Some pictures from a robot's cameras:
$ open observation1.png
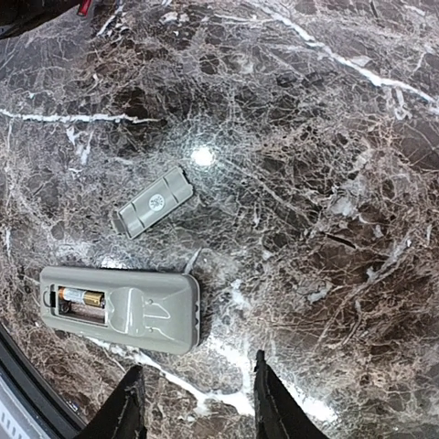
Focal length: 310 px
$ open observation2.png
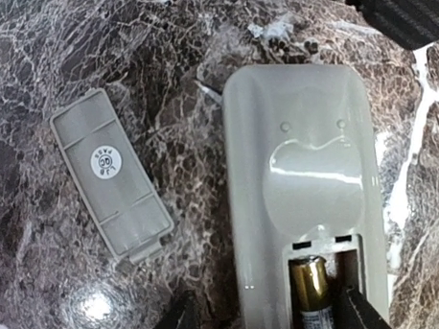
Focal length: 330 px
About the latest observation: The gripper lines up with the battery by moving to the right.
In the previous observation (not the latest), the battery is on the left.
